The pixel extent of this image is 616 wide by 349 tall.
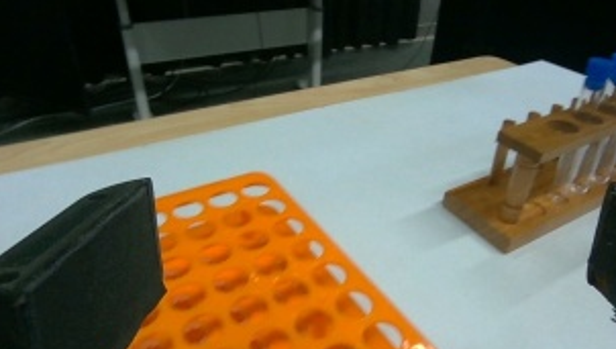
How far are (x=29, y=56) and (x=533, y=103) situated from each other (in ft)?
5.431

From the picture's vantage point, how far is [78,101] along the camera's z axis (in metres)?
1.604

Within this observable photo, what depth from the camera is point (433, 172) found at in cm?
40.4

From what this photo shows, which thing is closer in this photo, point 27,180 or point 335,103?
point 27,180

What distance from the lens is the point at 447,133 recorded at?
46.9cm

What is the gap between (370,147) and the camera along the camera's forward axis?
438 mm

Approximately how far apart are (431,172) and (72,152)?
354mm

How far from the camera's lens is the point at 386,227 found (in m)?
0.337

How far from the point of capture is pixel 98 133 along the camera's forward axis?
0.492 m

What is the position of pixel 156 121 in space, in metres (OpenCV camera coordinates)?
(-0.173, -0.061, 0.519)

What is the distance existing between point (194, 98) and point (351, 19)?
1.040 metres

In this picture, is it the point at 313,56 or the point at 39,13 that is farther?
the point at 313,56

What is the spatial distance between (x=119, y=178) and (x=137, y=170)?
17 millimetres

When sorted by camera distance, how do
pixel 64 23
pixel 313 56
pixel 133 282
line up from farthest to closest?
1. pixel 313 56
2. pixel 64 23
3. pixel 133 282

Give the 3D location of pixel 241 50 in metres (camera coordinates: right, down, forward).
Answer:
(-0.274, -0.521, 1.881)

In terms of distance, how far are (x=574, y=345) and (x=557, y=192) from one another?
140 mm

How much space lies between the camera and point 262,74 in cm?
230.8

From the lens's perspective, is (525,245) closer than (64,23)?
Yes

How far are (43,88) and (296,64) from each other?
1.227 metres

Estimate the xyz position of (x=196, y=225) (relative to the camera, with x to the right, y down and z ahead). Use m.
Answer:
(-0.065, 0.030, 0.265)

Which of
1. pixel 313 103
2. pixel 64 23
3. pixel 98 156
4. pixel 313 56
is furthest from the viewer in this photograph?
pixel 313 56

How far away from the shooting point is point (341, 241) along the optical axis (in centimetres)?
32.3

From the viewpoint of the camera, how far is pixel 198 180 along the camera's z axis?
386 mm
